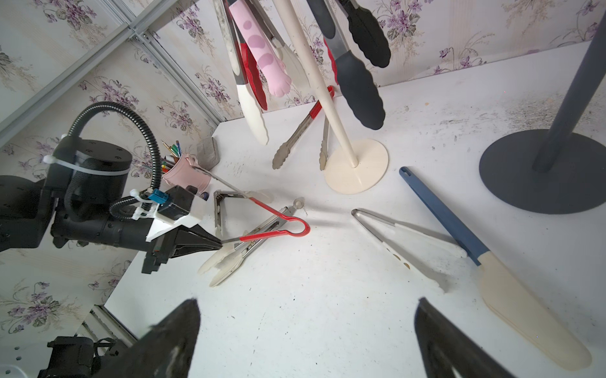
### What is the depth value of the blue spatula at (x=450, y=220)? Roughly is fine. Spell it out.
Thirty-one centimetres.

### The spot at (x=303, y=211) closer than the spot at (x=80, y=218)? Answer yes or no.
No.

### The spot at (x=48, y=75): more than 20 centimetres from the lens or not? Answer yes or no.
Yes.

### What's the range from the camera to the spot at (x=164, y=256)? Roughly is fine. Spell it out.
Thirty-one centimetres.

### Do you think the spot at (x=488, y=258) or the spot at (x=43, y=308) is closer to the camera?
The spot at (x=488, y=258).

